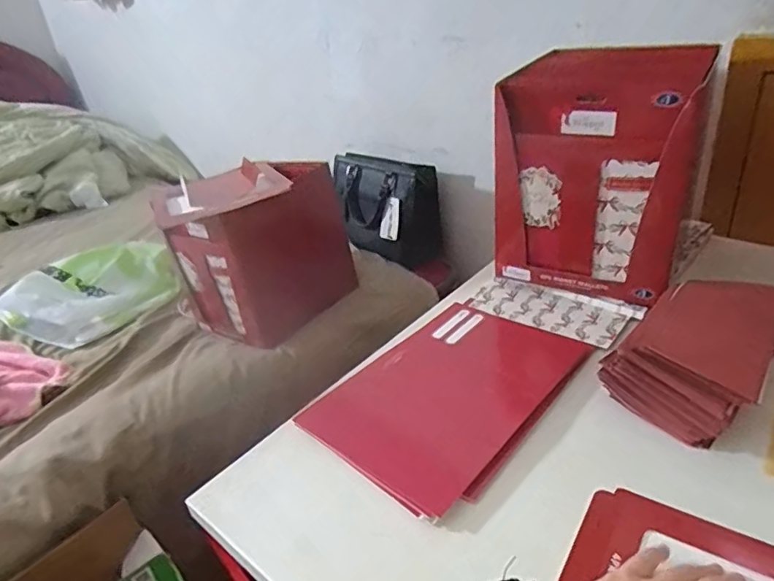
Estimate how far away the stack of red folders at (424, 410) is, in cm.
56.1
